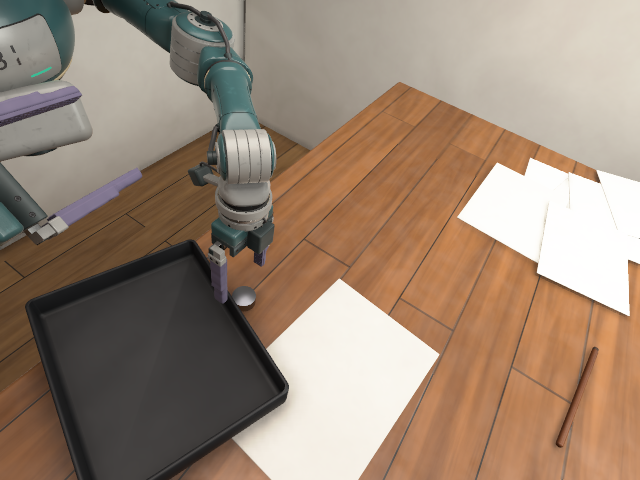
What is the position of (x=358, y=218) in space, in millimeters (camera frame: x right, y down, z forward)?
(84, -47, 852)

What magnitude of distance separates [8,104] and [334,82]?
1.722m

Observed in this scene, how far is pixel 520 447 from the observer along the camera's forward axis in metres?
0.586

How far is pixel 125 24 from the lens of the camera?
1467 mm

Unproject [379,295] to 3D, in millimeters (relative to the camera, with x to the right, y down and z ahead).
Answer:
(111, 103, 727)

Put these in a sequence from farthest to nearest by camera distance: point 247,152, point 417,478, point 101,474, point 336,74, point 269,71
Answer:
point 269,71 → point 336,74 → point 417,478 → point 101,474 → point 247,152

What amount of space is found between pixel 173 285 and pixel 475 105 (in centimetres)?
141.9

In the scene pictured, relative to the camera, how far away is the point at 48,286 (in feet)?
4.725

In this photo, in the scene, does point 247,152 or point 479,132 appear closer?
point 247,152

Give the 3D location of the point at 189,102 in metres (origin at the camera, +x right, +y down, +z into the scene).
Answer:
(-0.653, -0.688, 1.951)

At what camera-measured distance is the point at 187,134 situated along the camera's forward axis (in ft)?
6.748

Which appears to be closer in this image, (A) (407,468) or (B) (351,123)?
(A) (407,468)

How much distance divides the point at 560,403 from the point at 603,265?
381mm

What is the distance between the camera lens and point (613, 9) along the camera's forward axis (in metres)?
1.196

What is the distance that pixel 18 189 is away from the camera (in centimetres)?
30.4

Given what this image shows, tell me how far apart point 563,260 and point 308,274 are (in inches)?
22.29

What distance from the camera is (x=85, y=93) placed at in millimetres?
1473

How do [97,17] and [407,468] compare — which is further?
[97,17]

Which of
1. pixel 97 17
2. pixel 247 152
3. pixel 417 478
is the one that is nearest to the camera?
pixel 247 152

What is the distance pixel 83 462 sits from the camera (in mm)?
471

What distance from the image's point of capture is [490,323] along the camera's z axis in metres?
0.725

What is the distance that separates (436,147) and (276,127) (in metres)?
1.380

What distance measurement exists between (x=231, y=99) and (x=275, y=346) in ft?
1.239
